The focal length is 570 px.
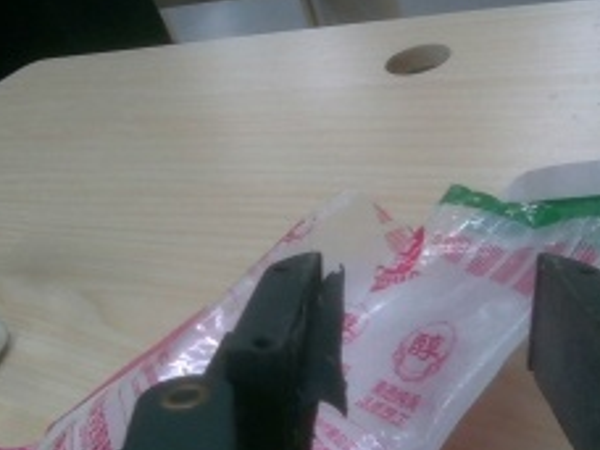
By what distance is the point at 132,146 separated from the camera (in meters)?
0.465

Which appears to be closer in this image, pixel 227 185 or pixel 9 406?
pixel 9 406

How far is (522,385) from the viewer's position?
193 mm

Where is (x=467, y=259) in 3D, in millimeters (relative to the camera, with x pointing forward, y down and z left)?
(178, 11, -53)

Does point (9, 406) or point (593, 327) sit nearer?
point (593, 327)

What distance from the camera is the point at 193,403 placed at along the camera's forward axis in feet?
0.216

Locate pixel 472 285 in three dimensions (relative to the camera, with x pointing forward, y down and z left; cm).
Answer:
(16.5, 1.8, -5.1)

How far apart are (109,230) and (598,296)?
33.7 centimetres

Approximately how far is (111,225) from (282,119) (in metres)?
0.136

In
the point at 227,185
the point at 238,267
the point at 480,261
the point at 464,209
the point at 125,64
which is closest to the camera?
the point at 480,261

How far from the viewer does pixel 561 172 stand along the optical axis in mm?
183

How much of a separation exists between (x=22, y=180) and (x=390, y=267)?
37.8cm

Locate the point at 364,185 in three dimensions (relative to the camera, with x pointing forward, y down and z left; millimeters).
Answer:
(323, -22, -37)

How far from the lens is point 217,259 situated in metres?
0.314

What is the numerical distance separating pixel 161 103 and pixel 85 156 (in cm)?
8.1

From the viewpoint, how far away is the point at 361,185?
32.4 cm

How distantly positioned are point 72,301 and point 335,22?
5.790 feet

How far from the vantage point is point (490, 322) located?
0.145 metres

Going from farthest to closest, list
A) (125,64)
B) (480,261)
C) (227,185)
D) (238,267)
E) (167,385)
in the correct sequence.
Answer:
(125,64)
(227,185)
(238,267)
(480,261)
(167,385)

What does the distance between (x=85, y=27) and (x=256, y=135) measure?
3.654 ft

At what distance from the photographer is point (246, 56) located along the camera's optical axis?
54.4 cm

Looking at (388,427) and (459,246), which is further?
(459,246)

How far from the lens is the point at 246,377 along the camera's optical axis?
69 millimetres
